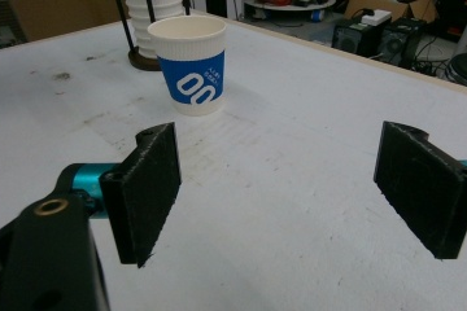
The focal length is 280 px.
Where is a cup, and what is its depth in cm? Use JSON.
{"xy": [199, 42], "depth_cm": 26.6}
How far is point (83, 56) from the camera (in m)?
0.460
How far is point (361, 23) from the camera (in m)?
1.507
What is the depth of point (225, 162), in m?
0.266
